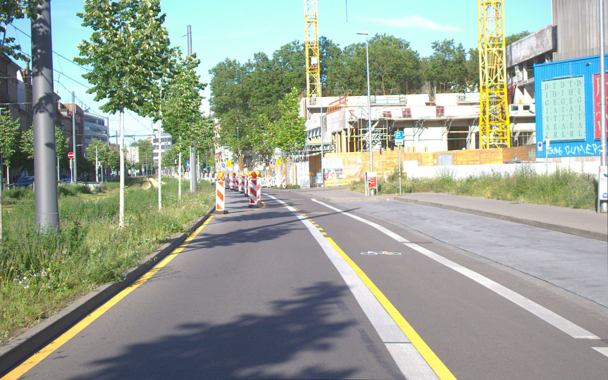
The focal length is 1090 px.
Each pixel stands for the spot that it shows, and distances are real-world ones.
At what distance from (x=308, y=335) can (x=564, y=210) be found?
855 inches

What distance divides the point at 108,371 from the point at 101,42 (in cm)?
1755

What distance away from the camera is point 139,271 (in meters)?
15.3

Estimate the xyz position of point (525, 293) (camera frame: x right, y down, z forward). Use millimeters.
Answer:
(2837, 1346, 13759)

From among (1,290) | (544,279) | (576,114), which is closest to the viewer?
(1,290)

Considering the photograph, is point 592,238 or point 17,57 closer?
point 17,57

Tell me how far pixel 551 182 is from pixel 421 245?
16.5 meters

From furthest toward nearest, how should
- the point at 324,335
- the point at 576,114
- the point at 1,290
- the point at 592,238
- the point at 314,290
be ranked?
the point at 576,114 → the point at 592,238 → the point at 314,290 → the point at 1,290 → the point at 324,335

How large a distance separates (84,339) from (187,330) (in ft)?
3.67

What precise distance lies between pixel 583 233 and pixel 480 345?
14544 millimetres

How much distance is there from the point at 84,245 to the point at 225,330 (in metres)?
5.85

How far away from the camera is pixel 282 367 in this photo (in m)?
8.52

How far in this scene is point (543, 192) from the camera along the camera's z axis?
38647mm

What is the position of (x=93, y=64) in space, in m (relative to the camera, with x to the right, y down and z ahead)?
(-4.77, -2.78, 24.83)

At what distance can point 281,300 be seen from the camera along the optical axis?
12911mm

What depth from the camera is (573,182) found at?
37016 millimetres

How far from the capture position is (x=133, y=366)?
28.1 ft

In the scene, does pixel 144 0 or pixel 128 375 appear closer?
pixel 128 375

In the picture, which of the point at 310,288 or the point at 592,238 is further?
the point at 592,238

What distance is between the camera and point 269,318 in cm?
1131

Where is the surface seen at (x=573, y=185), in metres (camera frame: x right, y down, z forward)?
(9.26, -0.01, 37.02)

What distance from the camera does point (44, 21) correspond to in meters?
14.7

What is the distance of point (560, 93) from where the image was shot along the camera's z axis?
76423 mm
